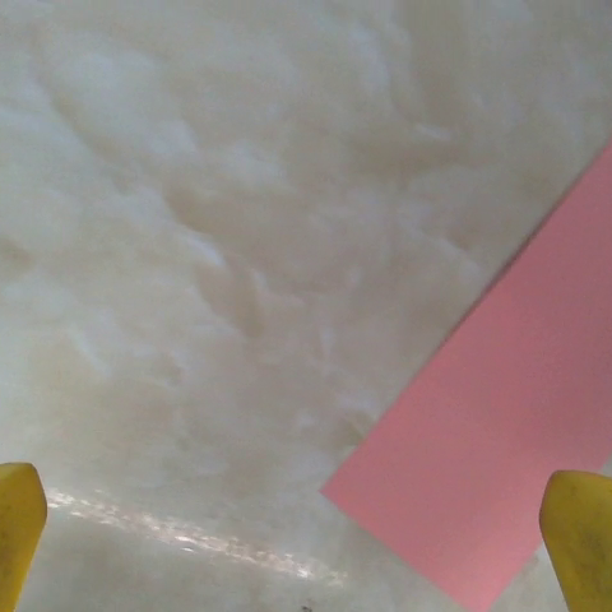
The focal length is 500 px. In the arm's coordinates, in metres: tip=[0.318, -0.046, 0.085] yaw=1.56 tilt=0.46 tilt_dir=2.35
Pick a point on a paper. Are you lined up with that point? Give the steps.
Paper: at (547, 375)
Where the gripper would land: (218, 388)
Error right in the picture ≈ 0.132 m
Error up in the picture ≈ -0.006 m (as if seen from straight overhead; perspective puts the point's pixel above the landing spot)
Picture right, in the arm's axes = (cos(yaw), sin(yaw)) = (cos(1.56), sin(1.56)) = (0.011, 1.000)
Picture up, in the arm's axes = (-sin(yaw), cos(yaw)) = (-1.000, 0.011)
Move = error right × picture right + error up × picture up = 0.132 × (0.011, 1.000) + (-0.006) × (-1.000, 0.011) = (0.007, 0.132) m
Goal = tip + move = (0.318, -0.046) + (0.007, 0.132) = (0.325, 0.086) m
Length of the move = √(0.007² + 0.132²) = 0.132 m
Lined up (within 0.02 m)? 0.132 ≥ 0.02, so no
